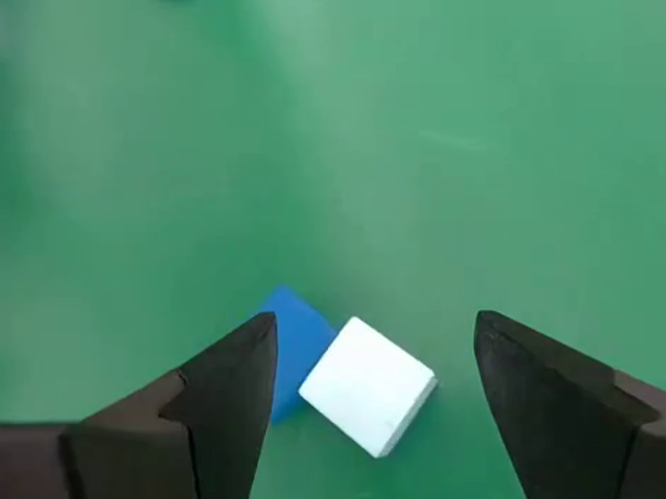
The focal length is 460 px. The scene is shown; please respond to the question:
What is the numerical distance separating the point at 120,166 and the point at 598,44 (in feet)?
0.743

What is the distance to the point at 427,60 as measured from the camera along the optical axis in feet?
0.691

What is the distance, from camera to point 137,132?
23.5cm

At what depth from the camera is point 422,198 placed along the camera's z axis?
0.187 meters

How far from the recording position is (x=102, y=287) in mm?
207

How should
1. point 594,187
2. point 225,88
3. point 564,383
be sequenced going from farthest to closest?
point 225,88 > point 594,187 > point 564,383

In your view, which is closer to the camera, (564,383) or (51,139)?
(564,383)

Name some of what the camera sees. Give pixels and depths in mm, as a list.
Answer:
- blue cube (287, 369): 152 mm
- mint cube (368, 386): 134 mm

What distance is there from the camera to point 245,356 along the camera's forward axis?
0.079 m

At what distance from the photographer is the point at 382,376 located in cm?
13.4

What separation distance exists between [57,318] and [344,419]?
149mm

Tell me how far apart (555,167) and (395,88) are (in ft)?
0.254

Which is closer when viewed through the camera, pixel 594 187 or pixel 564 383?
pixel 564 383

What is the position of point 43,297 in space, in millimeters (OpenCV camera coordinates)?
(-136, 23, 212)

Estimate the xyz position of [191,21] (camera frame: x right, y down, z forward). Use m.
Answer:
(-0.079, -0.127, 0.255)

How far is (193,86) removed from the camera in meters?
0.237

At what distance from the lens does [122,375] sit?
19.0 cm

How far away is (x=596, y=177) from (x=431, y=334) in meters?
0.087
